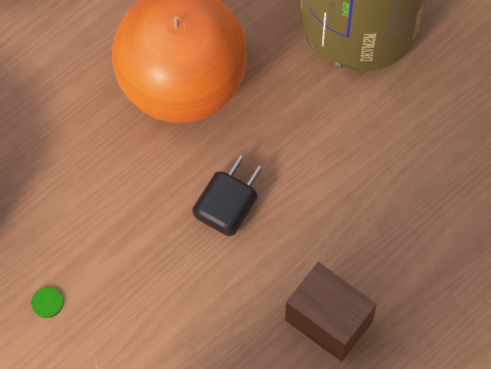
Tell me the distance from the camera to the point at (x=133, y=96).
A) 570 millimetres
B) 912 millimetres
C) 356 millimetres

B)

The point at (x=212, y=315) is how far from the coin at (x=47, y=302)?
A) 44 millimetres
B) 96 millimetres

B)

Compute the depth of the block at (x=330, y=311) in camera coordinates.
A) 870 millimetres
B) 1319 millimetres

A)

What distance separates the coin at (x=47, y=302) from the camera?
A) 477 millimetres
B) 909 millimetres
C) 250 millimetres
D) 1732 millimetres

B)

Camera distance of the charger at (x=226, y=201)?
A) 915 millimetres
B) 431 millimetres

A)

depth from camera for the point at (x=406, y=125)
A) 949 millimetres
B) 2061 millimetres

A)

